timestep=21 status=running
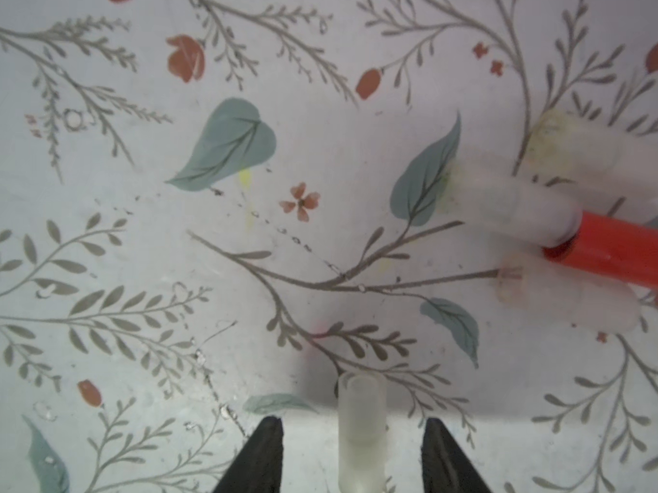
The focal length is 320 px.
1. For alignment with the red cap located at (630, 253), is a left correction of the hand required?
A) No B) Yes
A
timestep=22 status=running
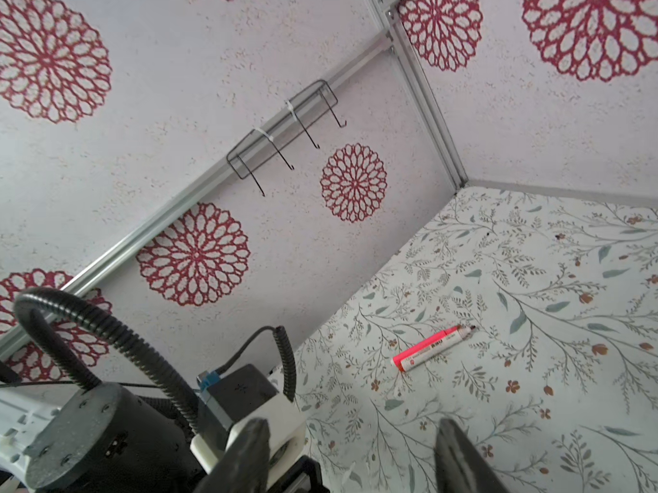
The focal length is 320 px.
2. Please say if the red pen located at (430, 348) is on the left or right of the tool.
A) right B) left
A
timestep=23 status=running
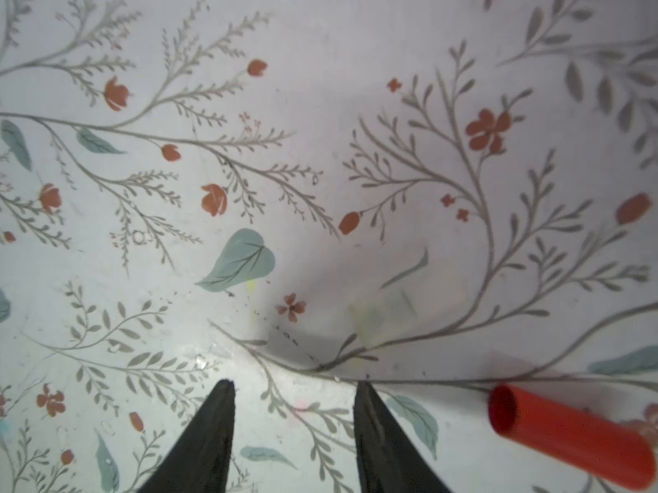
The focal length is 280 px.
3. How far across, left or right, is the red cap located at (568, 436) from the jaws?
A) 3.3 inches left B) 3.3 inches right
B
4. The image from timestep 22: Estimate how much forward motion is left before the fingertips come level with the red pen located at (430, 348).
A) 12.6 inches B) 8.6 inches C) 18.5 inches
A
